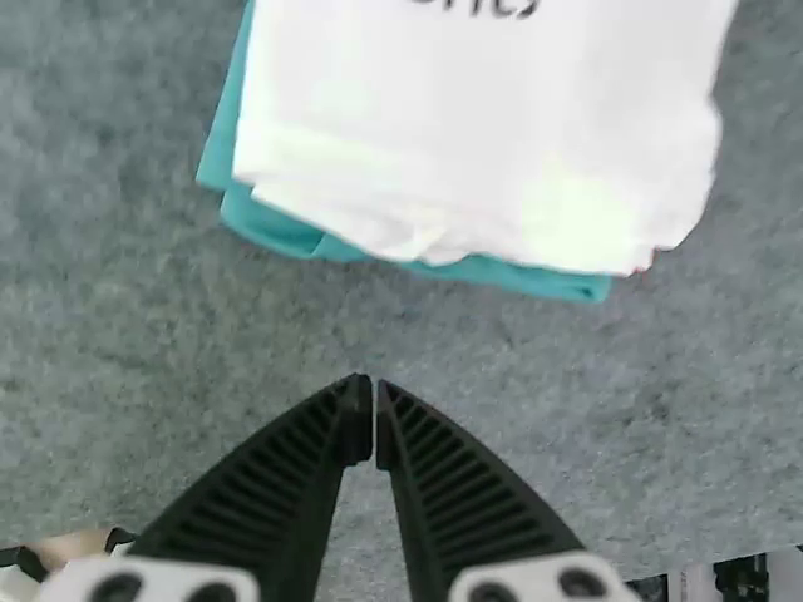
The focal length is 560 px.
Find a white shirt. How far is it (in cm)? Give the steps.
Pixel: (489, 126)
Opposite edges: (203, 150), (717, 150)
Span in the image = 717 − 203 = 514 px
Real span ≈ 15.8 cm
Depth = focal length × real span ÷ span in the image = 560 × 15.8 ÷ 514 = 17.2 cm
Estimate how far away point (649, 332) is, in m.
0.265
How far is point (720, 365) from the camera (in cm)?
27.3
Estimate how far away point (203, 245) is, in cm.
22.9
